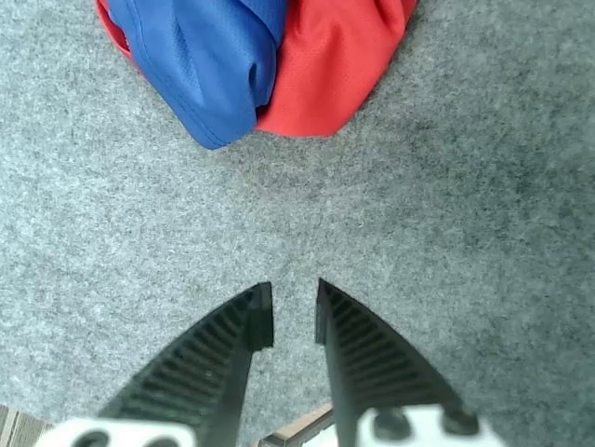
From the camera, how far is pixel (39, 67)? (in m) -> ~0.230 meters
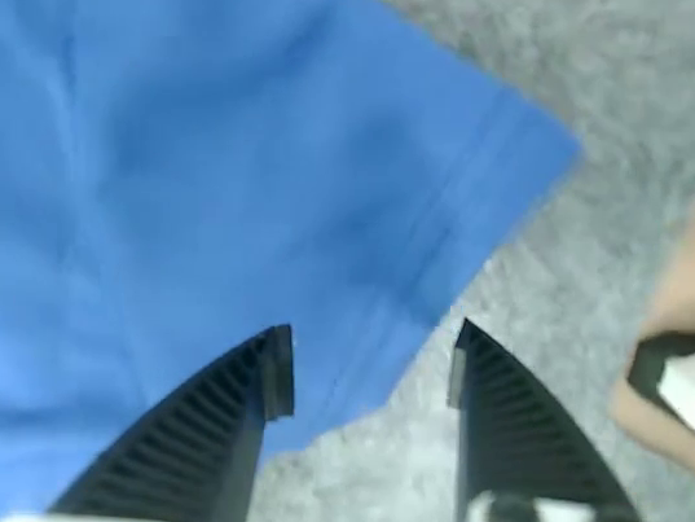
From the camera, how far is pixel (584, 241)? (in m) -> ~0.142 meters
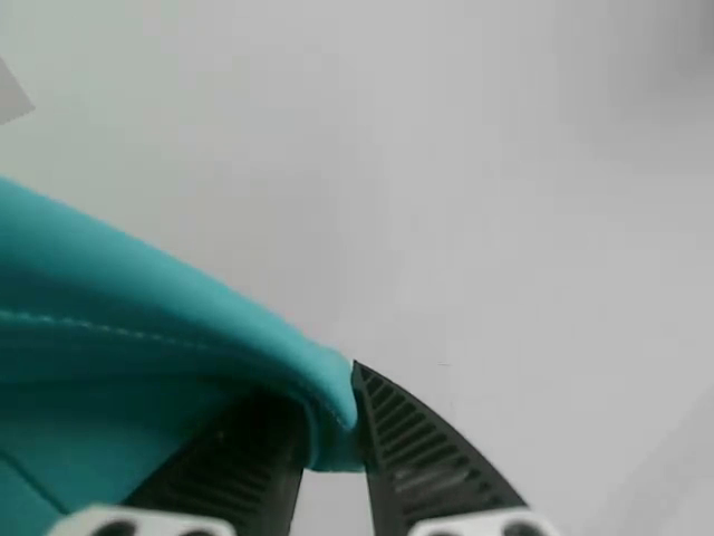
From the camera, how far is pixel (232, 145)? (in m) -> ~0.284 meters
